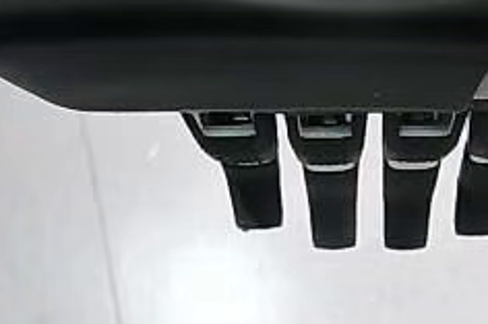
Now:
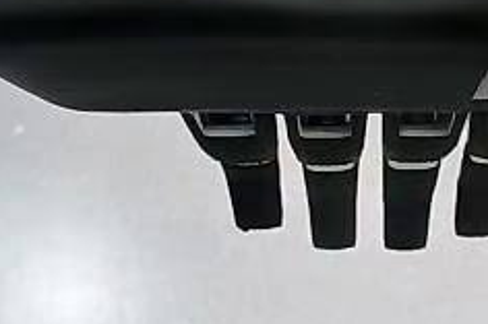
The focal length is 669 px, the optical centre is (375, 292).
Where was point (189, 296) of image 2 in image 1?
[327, 295]
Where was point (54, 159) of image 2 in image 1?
[188, 177]
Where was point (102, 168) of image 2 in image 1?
hidden
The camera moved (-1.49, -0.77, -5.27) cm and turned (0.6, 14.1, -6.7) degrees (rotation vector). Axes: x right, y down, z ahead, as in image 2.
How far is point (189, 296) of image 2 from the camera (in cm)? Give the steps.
Match in image 1: (327, 295)
Lens distortion: small
Without the rotation = (327, 295) rotated by (-0.6, -14.1, 6.7) degrees = (155, 286)
Shift in x = 155 - 189 = -34 px
Pixels from centre = 155 - 375 = -220 px
Depth = (focal length × move right - pixels from centre × move ahead) / shift = (669 × (-1.49) - (-220) × (-5.27)) / (-34) = (-996.81 - 1159.4) / (-34) = -2156.21 / (-34) = 63.4 cm
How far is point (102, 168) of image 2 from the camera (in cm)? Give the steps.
Match in image 1: hidden, so can't triangulate
Depth by eye ≈ 66.3 cm
